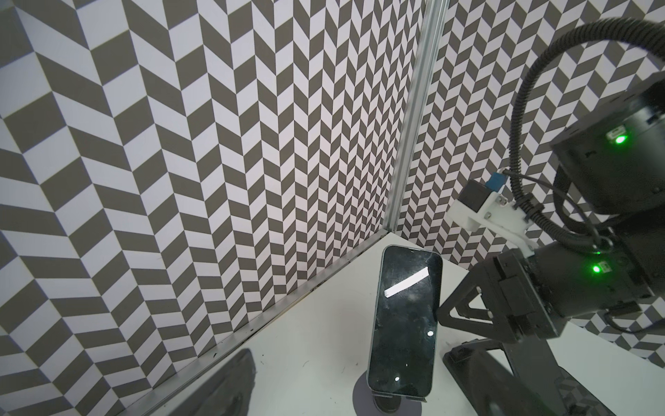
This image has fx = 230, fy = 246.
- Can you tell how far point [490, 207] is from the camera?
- 23.4 cm
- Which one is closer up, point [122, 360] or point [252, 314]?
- point [122, 360]
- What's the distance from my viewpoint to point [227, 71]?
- 22.9 cm
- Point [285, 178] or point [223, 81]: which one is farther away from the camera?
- point [285, 178]
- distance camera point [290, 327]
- 36.2 cm
